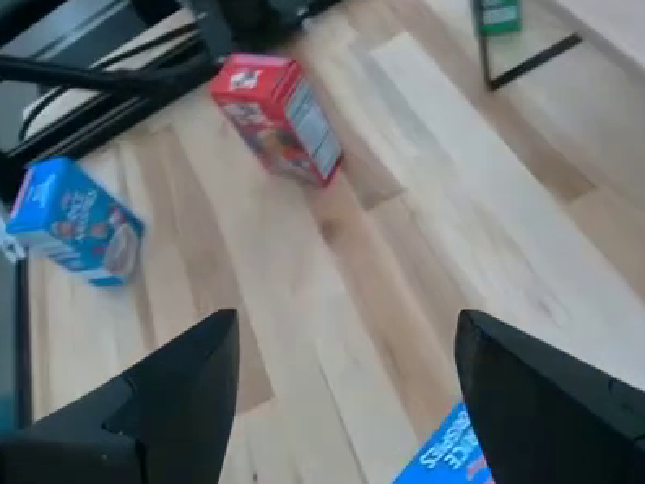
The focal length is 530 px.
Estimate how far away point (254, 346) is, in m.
0.45
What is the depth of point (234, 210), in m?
0.53
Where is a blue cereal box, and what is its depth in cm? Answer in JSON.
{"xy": [73, 223], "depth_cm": 47.1}
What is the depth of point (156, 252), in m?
0.54
